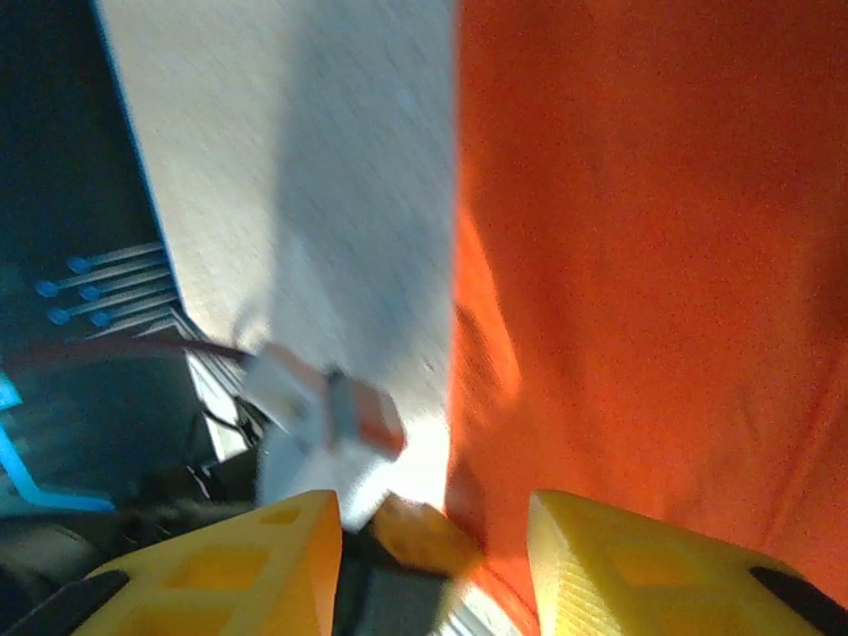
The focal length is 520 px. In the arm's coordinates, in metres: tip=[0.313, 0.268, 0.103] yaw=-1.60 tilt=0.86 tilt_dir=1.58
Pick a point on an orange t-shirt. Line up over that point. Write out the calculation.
Orange t-shirt: at (652, 358)
Where the gripper would land: (668, 352)
Error right in the image ≈ -0.004 m
Error up in the image ≈ -0.004 m
Image right, in the arm's axes = (cos(yaw), sin(yaw)) = (cos(-1.60), sin(-1.60)) = (-0.029, -1.000)
Image up, in the arm's axes = (-sin(yaw), cos(yaw)) = (1.000, -0.029)
Move = error right × image right + error up × image up = -0.004 × (-0.029, -1.000) + (-0.004) × (1.000, -0.029) = (-0.004, 0.004) m
New position = tip + move = (0.313, 0.268) + (-0.004, 0.004) = (0.309, 0.272) m
Length of the move = √((-0.004)² + 0.004²) = 0.006 m
Already lined up (within 0.02 m)? 0.006 < 0.02, so yes
